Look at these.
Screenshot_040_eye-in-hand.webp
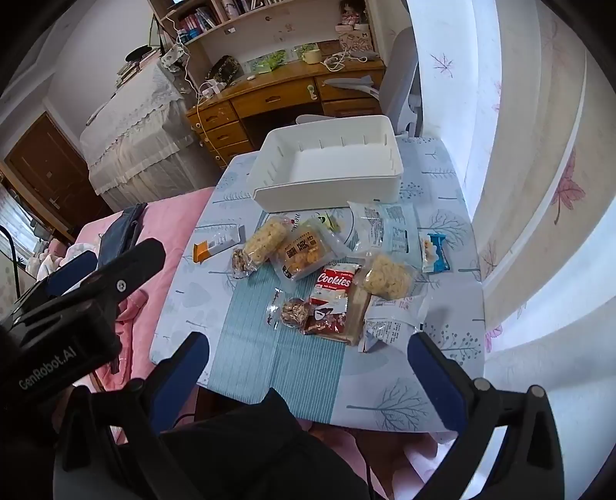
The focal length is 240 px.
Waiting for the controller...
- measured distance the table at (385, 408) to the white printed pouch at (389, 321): 13.3 cm
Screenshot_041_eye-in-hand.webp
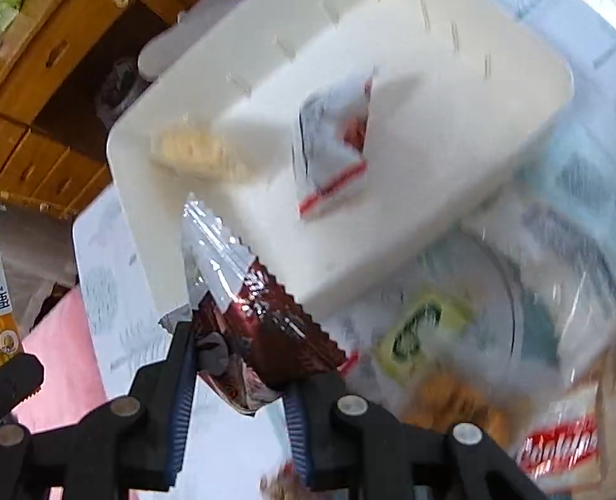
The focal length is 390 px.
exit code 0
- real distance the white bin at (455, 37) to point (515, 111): 7.8 cm
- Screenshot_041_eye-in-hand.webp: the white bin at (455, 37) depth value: 26.8 cm
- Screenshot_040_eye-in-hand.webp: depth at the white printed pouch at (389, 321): 28.3 cm
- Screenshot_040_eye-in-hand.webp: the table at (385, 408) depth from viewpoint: 28.0 cm
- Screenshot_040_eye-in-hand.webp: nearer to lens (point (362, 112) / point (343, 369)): point (343, 369)
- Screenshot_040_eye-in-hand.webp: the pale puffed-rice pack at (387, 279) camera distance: 33.3 cm
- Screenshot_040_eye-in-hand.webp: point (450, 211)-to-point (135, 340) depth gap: 20.9 cm
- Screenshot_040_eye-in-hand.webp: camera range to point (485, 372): 25.0 cm
